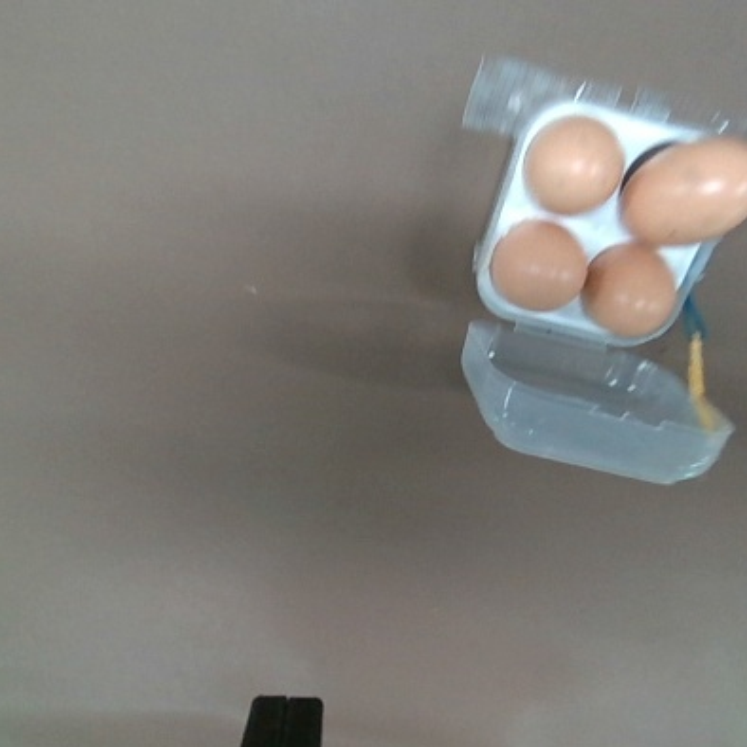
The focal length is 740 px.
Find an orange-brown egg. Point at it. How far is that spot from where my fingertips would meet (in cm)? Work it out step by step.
Where the fingertips would meet: at (285, 741), depth ≈ 16.4 cm
Orange-brown egg: at (539, 264), depth ≈ 33.3 cm
Ahead = object depth - fingertip depth = 33.3 - 16.4 = 16.9 cm
Right of the fingertips ≈ 10.4 cm
Down from the fingertips ≈ -15.3 cm
Distance = sqrt(ahead^2 + right^2 + down^2) = sqrt(16.9^2 + 10.4^2 + (-15.3)^2) = 25.1 cm
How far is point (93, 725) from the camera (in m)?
0.583
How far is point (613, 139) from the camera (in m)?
0.313
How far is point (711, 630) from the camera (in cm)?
50.5
